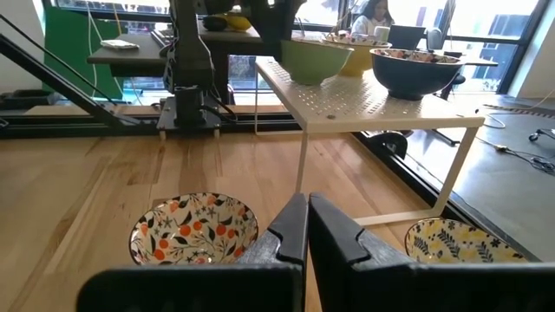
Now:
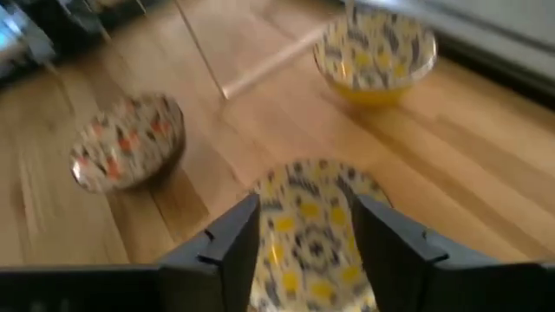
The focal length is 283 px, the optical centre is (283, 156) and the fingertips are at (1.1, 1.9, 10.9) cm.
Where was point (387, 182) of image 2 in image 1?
out of view
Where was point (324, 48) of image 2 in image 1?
[415, 237]
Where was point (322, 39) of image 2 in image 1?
[415, 228]
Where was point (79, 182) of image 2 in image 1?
[131, 247]
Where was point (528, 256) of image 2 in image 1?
out of view
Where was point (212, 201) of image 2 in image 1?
out of view
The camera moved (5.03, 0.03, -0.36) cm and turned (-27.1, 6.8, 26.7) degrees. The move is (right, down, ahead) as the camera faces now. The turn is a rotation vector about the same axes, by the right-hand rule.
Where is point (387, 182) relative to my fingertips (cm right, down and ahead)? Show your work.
In image 1: out of view, so can't triangulate
Depth: about 26.5 cm
Right of the camera = (x - centre x) * depth / focal length = (387 - 283) * 26.5 / 283 = 9.7 cm
Down from the camera = (y - centre y) * depth / focal length = (182 - 156) * 26.5 / 283 = 2.4 cm
From the fingertips = (right, down, depth) - fingertips = (9.7, 2.4, 26.5) - (1.1, 1.9, 10.9) = (8.6, 0.5, 15.6) cm
Would the fingertips close on that exact spot? no
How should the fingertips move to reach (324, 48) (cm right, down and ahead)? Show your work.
In image 1: (415, 237)
Lens distortion: small
With the camera's turn undone = (415, 237) rotated by (27.1, -6.8, -26.7) degrees = (370, 45)
Parallax in x = 370 - 324 = 46 px
Pixels from centre = 370 - 283 = 87 px
Depth = (focal length * move right - pixels from centre * move ahead) / parallax = (283 * 5.03 - 87 * (-0.36)) / 46 = (1423.49 - (-31.32)) / 46 = 1454.81 / 46 = 31.6 cm
Right of the camera: about 4.7 cm
Down from the camera: about -12.1 cm
From the fingertips = (right, down, depth) - fingertips = (4.7, -12.1, 31.6) - (1.1, 1.9, 10.9) = (3.6, -14.0, 20.7) cm
Would the fingertips close on that exact spot? no
